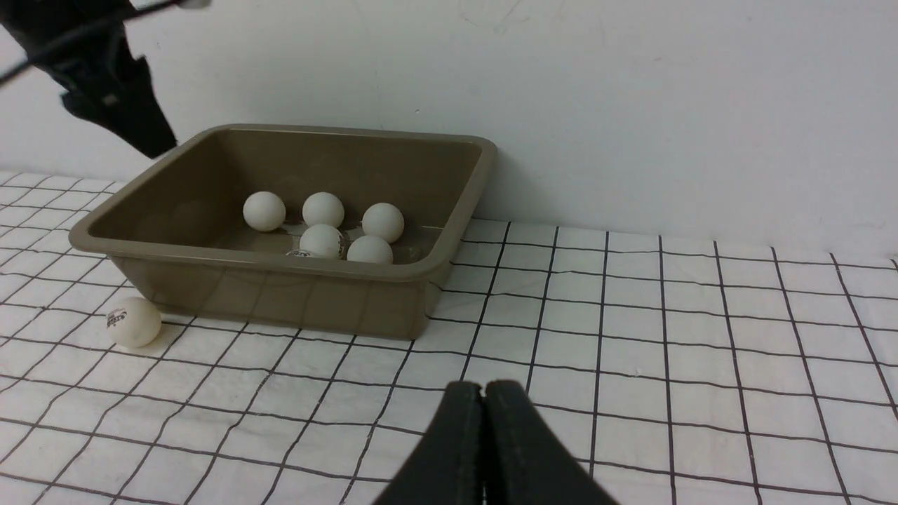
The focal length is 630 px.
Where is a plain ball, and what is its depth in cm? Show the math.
Pixel: (263, 205)
Edges: (243, 211), (285, 211)
Size in pixels = 285 - 243 = 42 px
True size ≈ 4.1 cm
Depth = focal length · true size / size in pixels = 630 · 4.1 / 42 = 61.5 cm
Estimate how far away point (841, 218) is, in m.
0.56
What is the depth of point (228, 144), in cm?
63.5
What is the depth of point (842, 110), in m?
0.51
